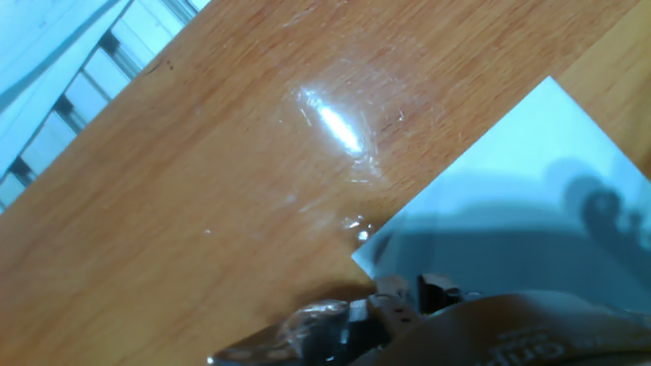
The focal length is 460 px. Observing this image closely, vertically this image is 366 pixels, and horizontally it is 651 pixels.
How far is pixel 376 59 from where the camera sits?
10.14 inches

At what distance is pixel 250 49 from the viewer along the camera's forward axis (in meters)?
0.262

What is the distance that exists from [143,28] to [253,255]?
0.144 m

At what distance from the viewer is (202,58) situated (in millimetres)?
263

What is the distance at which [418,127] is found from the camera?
0.844 feet

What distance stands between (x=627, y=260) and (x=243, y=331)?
21.5 cm

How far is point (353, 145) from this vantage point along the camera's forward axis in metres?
0.259

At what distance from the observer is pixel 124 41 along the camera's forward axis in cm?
26.6

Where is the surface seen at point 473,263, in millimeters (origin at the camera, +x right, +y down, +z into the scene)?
(78, 43, 255)

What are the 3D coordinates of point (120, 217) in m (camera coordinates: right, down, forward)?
(-0.123, 0.018, 0.268)

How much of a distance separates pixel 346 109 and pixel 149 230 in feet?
0.438

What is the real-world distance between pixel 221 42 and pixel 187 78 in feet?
0.093

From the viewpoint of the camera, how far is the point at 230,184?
0.264 m

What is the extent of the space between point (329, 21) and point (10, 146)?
0.199m

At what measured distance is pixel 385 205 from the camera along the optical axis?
0.259 m

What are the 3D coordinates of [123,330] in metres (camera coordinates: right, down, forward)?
(-0.121, 0.084, 0.269)

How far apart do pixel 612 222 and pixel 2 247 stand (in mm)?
347

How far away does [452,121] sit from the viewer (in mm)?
256
